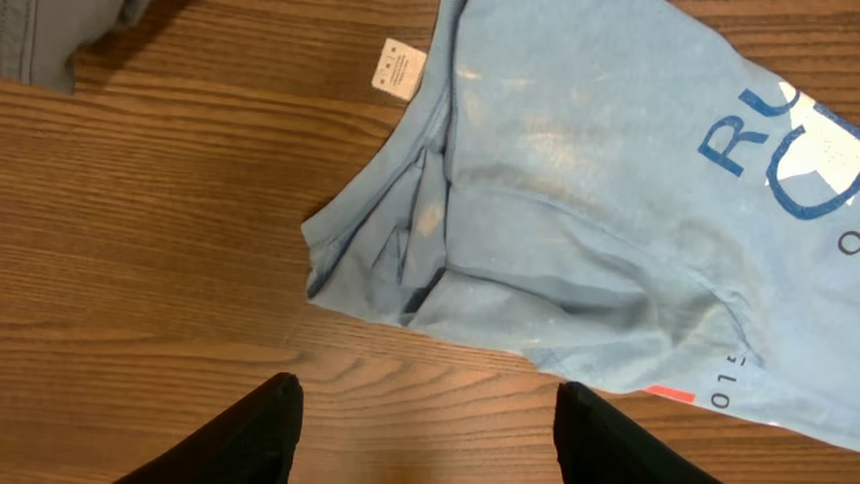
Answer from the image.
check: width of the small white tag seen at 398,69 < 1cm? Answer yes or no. No.
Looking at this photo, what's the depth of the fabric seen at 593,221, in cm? The camera is 26.3cm from the fabric seen at 593,221.
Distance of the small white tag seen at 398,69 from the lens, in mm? Roughly 237mm.
